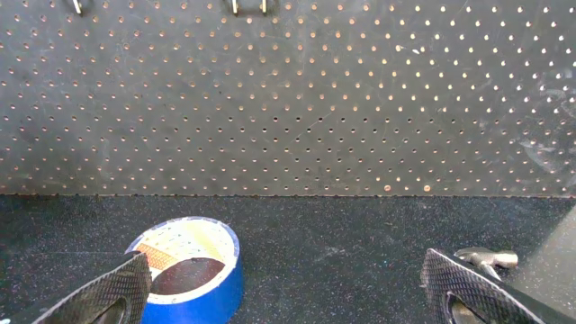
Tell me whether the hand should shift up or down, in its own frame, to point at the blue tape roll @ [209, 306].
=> Shift down.
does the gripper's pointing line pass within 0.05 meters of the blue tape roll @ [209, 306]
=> No
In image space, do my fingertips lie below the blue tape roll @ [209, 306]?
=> No.
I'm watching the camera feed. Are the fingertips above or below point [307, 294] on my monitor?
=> In the image, the fingertips are above point [307, 294].
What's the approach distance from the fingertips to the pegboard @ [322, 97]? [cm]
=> Around 25.0 centimeters to go.
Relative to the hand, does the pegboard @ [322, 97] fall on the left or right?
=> That's right.
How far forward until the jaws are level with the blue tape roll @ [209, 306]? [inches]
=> Around 2.6 inches to go.
